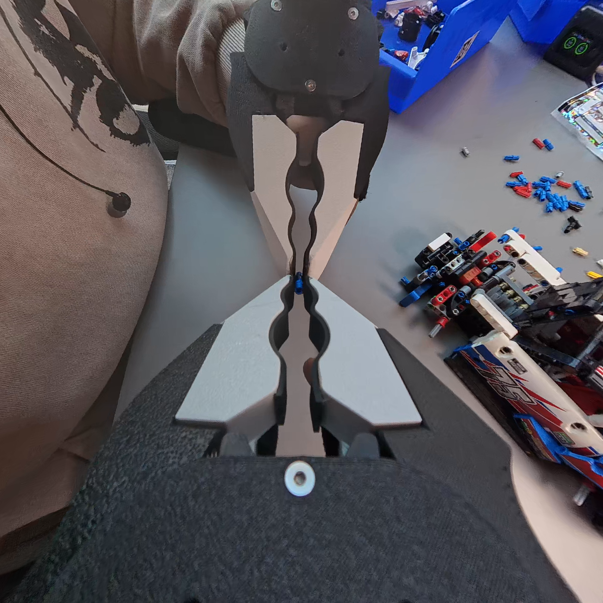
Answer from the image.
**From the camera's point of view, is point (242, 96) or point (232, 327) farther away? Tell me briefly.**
Point (242, 96), it's more distant.

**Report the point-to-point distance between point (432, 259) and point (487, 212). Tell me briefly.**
About 114mm apart.

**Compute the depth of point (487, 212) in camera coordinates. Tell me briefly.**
It's about 290mm away.

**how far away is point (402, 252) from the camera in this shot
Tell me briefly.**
Approximately 264mm.

